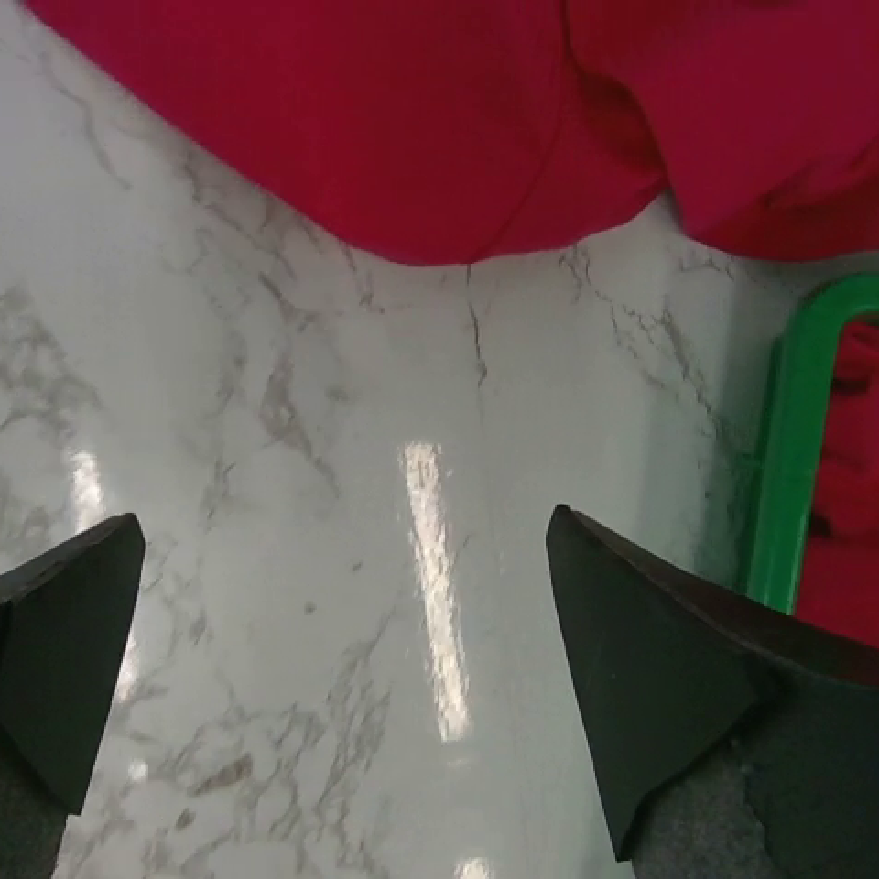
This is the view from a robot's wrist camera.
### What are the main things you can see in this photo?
Red cloth, a green-rimmed container, dark gripper fingers, a marbled surface

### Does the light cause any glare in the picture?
Yes, bright streaks of light reflect off the shiny marbled surface.

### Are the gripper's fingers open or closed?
Open

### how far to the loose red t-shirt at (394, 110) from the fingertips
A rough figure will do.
13 centimetres

